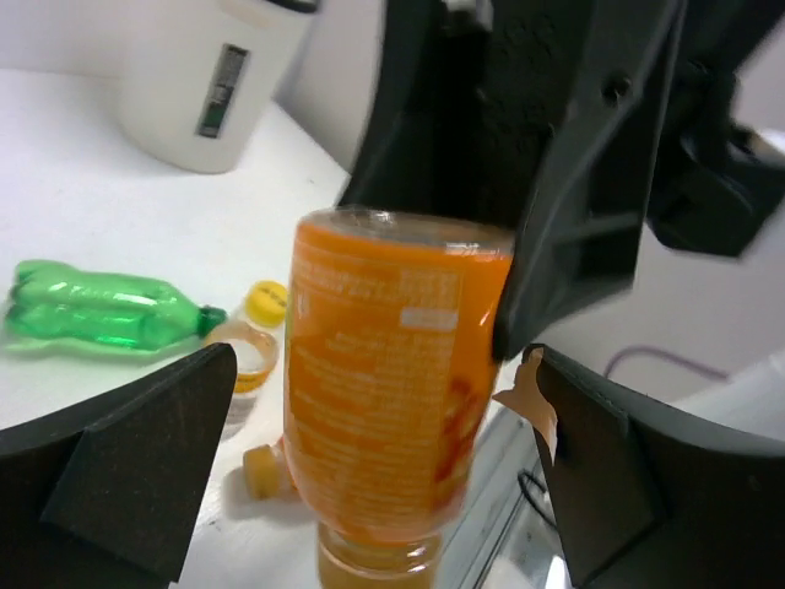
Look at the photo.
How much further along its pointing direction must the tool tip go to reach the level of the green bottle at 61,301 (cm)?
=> Projected onto the approach axis, the distance from the fingertips to the green bottle at 61,301 comes to 14.7 cm.
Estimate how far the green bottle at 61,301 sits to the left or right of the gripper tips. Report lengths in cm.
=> With respect to the gripper tips, the lateral displacement of the green bottle at 61,301 is 24.8 cm to the left.
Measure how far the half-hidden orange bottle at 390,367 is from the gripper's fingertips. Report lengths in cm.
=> The distance from the fingertips to the half-hidden orange bottle at 390,367 is 3.2 cm.
